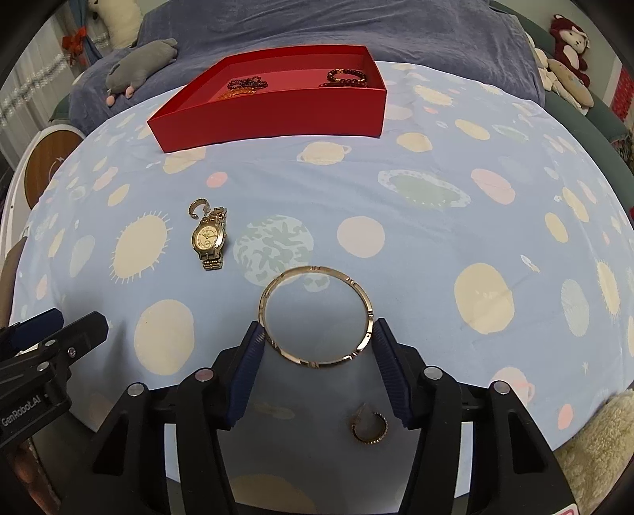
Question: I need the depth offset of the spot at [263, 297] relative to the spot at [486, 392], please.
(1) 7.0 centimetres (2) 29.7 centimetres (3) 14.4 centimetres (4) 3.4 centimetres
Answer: 1

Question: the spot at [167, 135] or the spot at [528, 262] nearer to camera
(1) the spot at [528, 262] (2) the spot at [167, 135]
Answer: 1

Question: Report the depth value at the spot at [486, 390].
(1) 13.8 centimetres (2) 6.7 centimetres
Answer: 2

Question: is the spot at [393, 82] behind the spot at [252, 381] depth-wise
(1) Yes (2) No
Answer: 1

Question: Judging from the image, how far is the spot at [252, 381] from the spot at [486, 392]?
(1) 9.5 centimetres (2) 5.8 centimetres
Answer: 1

